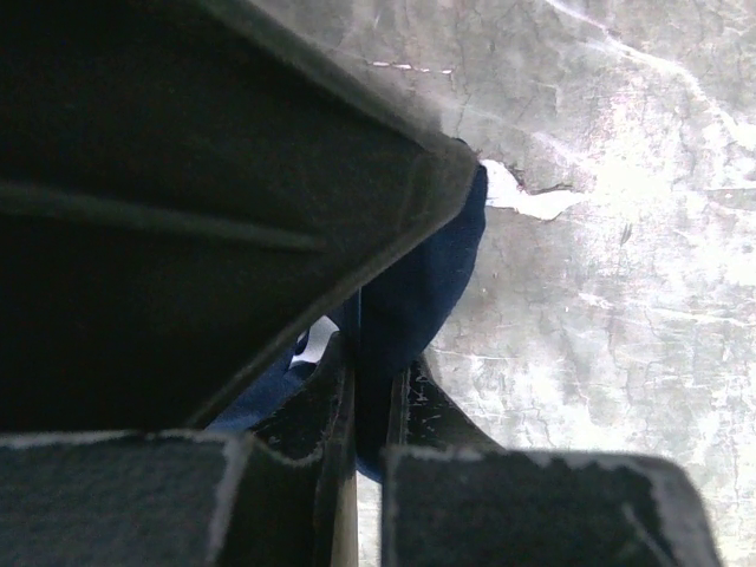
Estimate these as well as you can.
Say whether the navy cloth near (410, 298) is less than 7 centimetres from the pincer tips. yes
